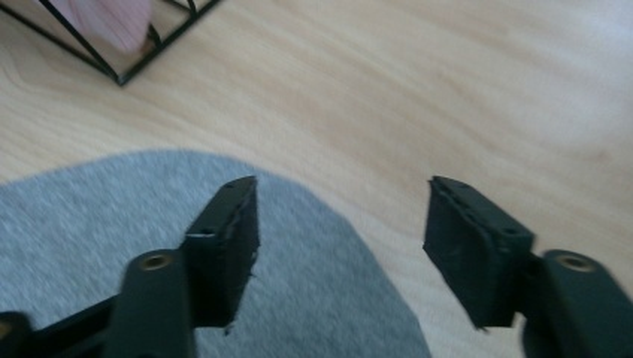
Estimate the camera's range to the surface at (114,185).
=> roughly 5.8 inches
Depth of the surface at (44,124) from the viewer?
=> roughly 6.6 inches
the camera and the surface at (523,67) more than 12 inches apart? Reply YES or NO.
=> NO
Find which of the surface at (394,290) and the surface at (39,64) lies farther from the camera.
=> the surface at (39,64)
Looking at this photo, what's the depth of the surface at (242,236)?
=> roughly 3.1 inches
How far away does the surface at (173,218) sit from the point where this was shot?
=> roughly 5.6 inches
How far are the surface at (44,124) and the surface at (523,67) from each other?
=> roughly 10.7 inches
